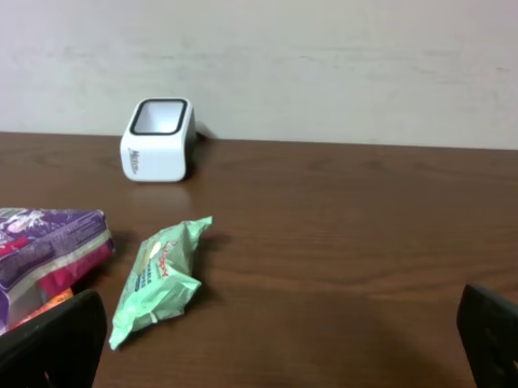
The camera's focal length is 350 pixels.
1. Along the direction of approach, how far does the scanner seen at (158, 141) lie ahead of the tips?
368 mm
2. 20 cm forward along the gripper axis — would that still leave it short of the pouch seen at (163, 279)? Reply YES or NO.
NO
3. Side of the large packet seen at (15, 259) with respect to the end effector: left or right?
left
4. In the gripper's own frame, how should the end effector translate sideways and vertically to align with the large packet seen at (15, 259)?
left by 190 mm, then down by 77 mm
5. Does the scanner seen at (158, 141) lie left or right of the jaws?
left
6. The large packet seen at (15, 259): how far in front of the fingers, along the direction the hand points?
135 mm
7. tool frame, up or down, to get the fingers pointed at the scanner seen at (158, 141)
down
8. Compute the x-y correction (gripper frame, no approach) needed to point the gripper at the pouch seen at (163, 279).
left by 86 mm, then down by 99 mm
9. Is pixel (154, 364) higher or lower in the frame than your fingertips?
lower
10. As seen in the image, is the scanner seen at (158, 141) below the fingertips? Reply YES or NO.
NO
